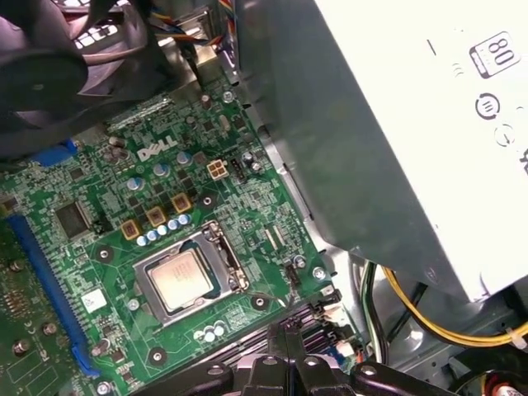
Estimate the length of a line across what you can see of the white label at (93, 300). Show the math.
Real span ~ 1.4 cm
Opposite edges: (84, 305), (103, 296)
Span in the image = sqrt((103 - 84)**2 + (305 - 296)**2) = 21 px
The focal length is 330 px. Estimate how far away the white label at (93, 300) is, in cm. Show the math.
Depth = focal length * real span / span in the image = 330 * 1.4 / 21 = 22.0 cm
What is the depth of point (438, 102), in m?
0.079
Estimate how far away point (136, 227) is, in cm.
20.6
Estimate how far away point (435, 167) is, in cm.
7.8
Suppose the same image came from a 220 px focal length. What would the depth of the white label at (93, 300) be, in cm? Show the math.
Depth = focal length * real span / span in the image = 220 * 1.4 / 21 = 14.7 cm
